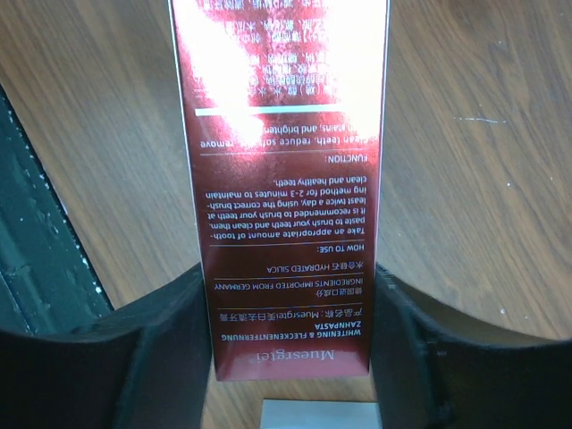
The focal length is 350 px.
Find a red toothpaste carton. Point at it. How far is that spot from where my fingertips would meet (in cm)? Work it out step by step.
Where the fingertips would meet: pixel (289, 262), depth ≈ 14.9 cm
Red toothpaste carton: pixel (282, 76), depth ≈ 9.3 cm
Forward = object depth - fingertip depth = 9.3 - 14.9 = -5.6 cm
Right of the fingertips ≈ -0.1 cm
Down from the fingertips ≈ -5.6 cm
Total distance = sqrt(forward^2 + right^2 + down^2) = sqrt((-5.6)^2 + (-0.1)^2 + (-5.6)^2) = 7.9 cm
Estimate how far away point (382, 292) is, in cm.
10.4
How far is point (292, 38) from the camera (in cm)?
9.0
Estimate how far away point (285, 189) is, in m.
0.102
